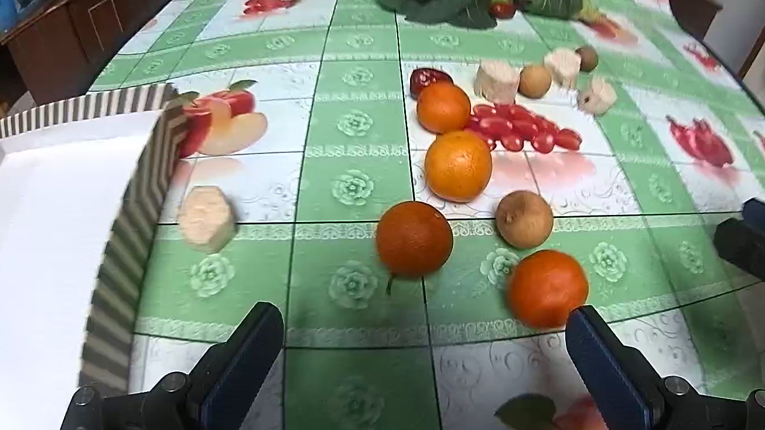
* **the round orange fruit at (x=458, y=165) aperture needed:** 3.1cm
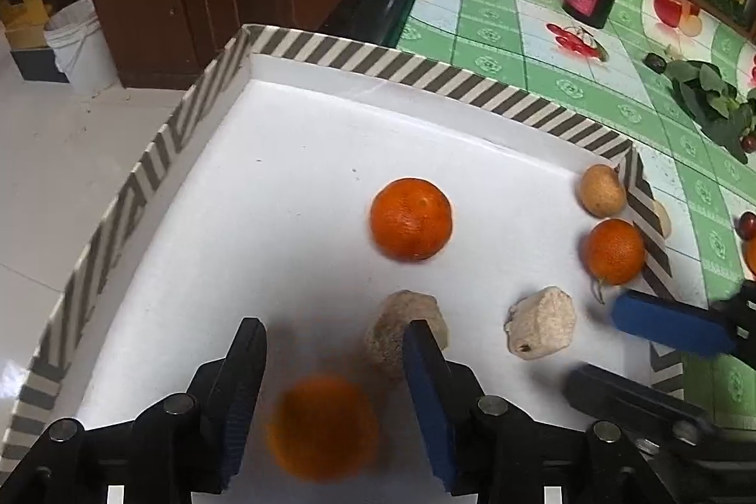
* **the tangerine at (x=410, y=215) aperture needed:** 3.1cm
